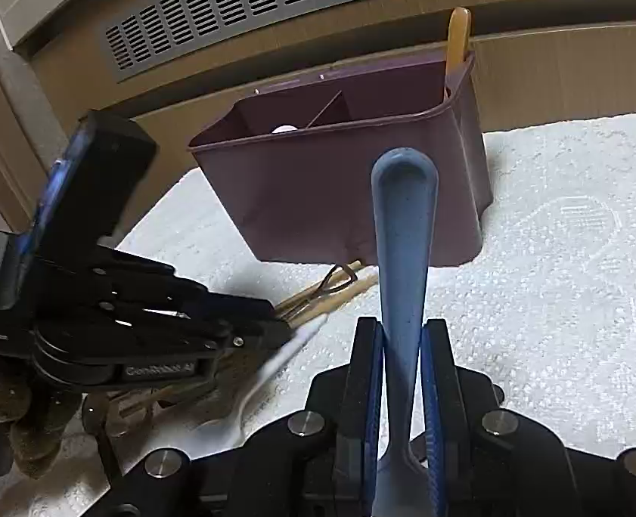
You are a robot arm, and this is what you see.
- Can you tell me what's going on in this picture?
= A black gripper holds a blue-grey utensil upright by its lower part, with another black gripper, some utensils and a divided holder on a white cloth-covered surface.
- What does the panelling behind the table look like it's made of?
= It looks like wood or a wood-effect material.
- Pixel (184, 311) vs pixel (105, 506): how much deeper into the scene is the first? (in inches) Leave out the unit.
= 7.6
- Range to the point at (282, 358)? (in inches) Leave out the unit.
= 10.9
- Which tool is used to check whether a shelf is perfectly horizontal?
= A spirit level.
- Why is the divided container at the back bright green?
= It isn't green; the container is a dull purple or maroon colour.
